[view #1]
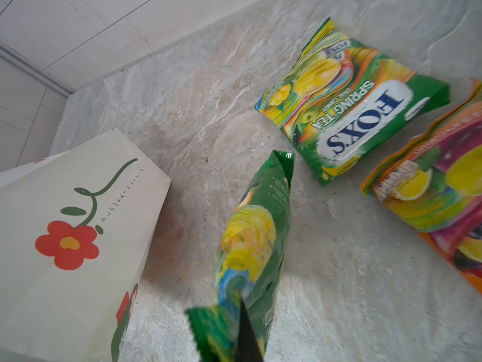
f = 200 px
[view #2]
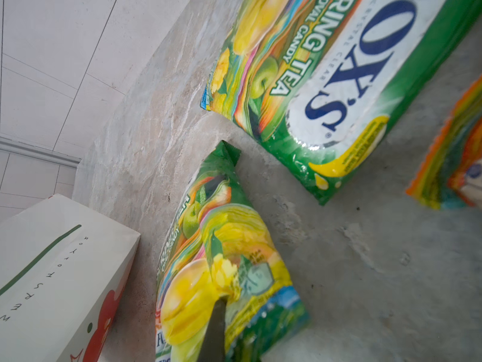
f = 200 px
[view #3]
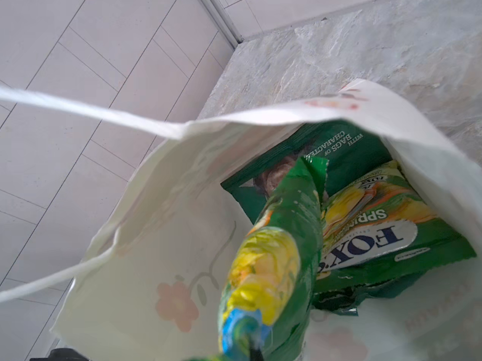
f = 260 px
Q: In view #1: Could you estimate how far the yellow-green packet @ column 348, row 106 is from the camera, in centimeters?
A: Looks like 23.4 centimeters.
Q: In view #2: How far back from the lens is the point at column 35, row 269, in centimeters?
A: Depth: 16.2 centimeters.
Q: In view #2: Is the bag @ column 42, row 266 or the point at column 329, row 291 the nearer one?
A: Pretty sure it's the point at column 329, row 291.
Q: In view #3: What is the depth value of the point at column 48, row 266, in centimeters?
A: 59.9 centimeters.
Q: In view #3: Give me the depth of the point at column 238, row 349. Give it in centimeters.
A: Close to 8.0 centimeters.
